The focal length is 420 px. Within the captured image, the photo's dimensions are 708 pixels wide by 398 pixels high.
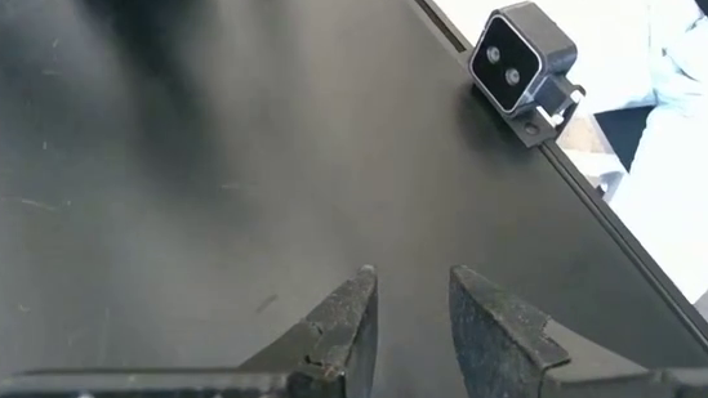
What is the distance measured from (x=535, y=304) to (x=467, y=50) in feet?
0.53

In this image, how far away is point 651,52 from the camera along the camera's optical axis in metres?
0.61

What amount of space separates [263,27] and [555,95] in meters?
0.18

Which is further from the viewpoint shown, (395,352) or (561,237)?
(561,237)

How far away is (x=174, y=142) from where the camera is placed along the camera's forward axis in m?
0.23

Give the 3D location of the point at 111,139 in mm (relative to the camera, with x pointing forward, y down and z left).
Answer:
(229, -31, 129)

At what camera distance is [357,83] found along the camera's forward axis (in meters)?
0.26

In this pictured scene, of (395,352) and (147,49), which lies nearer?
(395,352)

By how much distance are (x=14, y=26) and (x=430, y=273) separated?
28.4 centimetres

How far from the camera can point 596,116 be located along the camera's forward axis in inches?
27.48

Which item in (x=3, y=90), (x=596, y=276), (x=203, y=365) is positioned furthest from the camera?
(x=3, y=90)

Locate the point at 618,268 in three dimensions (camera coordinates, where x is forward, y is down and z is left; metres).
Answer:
(0.208, 0.036, -0.138)

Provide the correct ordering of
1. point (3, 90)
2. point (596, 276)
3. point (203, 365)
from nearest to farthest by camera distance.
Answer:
point (203, 365) < point (596, 276) < point (3, 90)

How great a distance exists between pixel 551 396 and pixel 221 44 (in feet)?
0.87

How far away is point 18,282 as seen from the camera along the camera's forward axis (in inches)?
7.61

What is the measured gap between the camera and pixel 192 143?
23.0 cm

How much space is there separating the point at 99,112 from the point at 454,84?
0.670 ft

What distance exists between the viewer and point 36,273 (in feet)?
0.64

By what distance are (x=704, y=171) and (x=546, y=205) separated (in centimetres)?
52.5

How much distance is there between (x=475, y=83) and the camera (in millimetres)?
247

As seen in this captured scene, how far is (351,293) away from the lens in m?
0.09

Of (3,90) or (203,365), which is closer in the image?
(203,365)

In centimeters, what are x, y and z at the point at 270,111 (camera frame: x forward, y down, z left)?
(24.2, -5.0, 4.7)
